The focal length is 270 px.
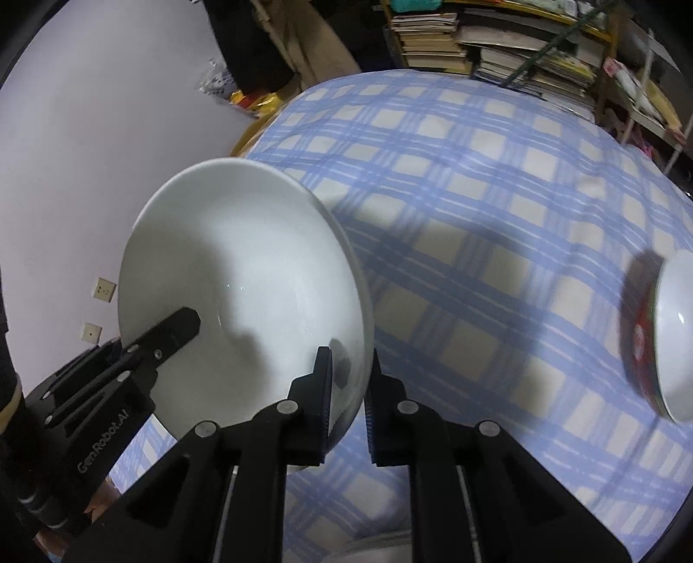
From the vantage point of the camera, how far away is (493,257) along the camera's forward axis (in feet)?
0.505

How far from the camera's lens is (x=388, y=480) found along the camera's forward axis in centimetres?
13.6

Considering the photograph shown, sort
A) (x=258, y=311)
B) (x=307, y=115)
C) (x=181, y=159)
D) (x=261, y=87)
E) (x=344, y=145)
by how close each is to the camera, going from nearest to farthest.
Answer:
(x=258, y=311)
(x=344, y=145)
(x=307, y=115)
(x=261, y=87)
(x=181, y=159)

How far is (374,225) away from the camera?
188 mm

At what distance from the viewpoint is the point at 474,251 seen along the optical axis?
0.160 m

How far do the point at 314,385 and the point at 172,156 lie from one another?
1.044 meters

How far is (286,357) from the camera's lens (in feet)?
0.487

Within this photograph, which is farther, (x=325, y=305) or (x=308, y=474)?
(x=308, y=474)

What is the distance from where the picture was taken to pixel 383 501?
0.431 feet

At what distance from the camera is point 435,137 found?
0.650ft

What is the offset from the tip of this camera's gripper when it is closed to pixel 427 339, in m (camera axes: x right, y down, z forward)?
(0.048, -0.005, 0.024)

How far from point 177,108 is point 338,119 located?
2.789ft

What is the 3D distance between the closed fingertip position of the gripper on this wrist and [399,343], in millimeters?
43

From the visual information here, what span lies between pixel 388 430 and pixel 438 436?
0.015 m

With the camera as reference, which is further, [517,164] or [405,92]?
[405,92]

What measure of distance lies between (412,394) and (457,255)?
92 mm

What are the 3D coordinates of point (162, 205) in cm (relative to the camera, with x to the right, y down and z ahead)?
(-9.2, -4.1, 10.6)

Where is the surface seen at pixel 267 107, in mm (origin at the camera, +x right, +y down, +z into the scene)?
(-284, -650, 775)

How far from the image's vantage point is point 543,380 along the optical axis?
0.385 feet

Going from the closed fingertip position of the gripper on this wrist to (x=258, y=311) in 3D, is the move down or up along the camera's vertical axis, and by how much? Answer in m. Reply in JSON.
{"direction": "up", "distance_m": 0.022}

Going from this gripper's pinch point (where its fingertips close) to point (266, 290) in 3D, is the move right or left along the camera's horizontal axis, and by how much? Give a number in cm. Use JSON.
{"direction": "left", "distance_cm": 4.7}

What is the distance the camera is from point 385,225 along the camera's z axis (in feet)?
0.608

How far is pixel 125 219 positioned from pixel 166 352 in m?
0.968

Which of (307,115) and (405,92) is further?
(307,115)

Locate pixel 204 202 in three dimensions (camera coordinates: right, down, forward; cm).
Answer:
(-7.3, -4.4, 11.9)

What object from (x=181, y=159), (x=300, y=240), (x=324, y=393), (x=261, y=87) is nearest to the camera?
(x=324, y=393)

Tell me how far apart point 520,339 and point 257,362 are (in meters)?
0.159
